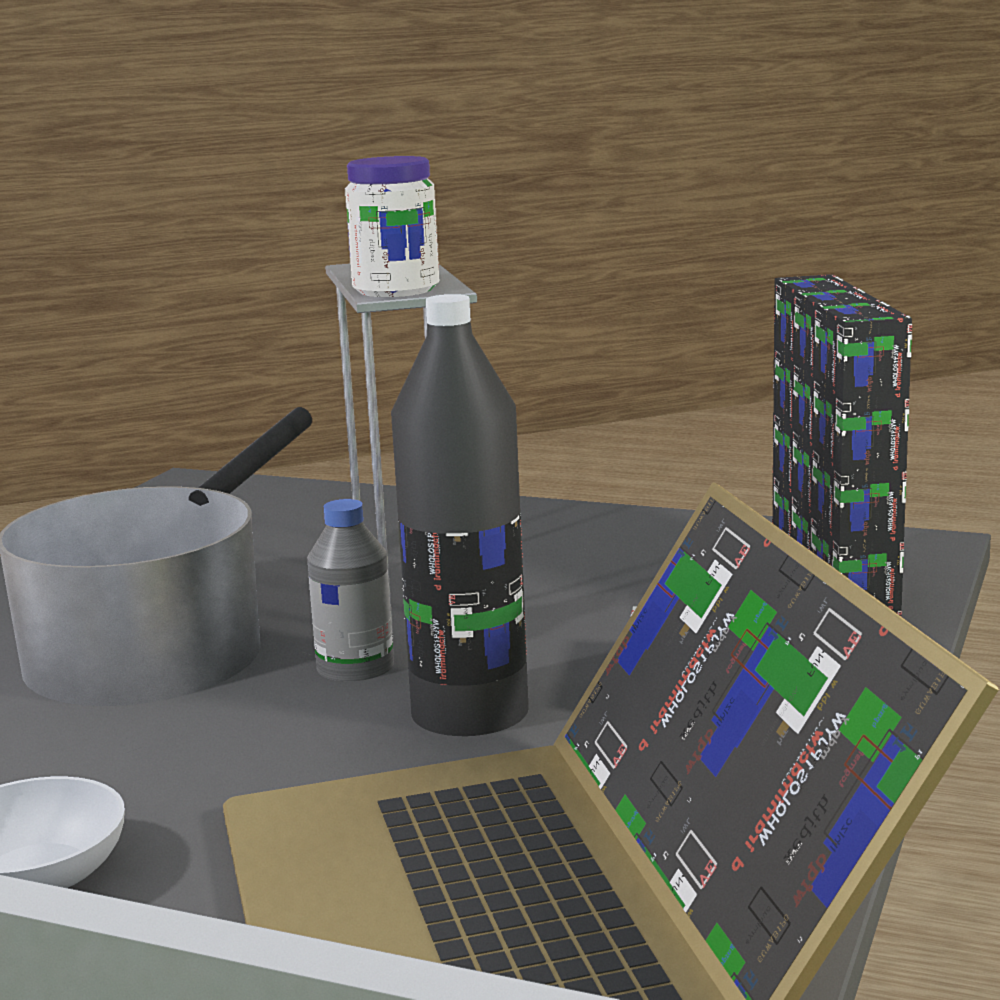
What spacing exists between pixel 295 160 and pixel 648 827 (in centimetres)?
358.1

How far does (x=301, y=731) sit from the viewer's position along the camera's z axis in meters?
1.167

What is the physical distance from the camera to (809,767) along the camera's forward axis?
84.5cm

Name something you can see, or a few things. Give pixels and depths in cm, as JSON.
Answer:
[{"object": "pot", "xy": [143, 604], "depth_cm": 120.0}, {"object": "box", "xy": [842, 428], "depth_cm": 119.7}]

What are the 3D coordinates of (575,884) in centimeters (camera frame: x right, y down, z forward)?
(4.4, 22.5, 92.8)

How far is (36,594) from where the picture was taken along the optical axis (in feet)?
3.968

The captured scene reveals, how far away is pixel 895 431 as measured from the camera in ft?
3.945

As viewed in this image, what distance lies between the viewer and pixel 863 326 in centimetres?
117.5

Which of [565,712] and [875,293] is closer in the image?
[565,712]

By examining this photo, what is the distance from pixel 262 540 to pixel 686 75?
3364mm

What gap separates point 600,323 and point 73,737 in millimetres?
3672

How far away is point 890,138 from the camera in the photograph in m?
4.875

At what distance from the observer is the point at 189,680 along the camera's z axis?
4.051 feet

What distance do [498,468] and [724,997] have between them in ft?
1.345

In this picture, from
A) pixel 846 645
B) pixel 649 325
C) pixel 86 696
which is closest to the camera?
pixel 846 645

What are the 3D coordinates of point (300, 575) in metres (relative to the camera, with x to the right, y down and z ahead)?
(-0.186, 0.070, 1.480)

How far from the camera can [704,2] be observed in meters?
4.554

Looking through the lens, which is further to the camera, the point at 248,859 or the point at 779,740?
the point at 248,859
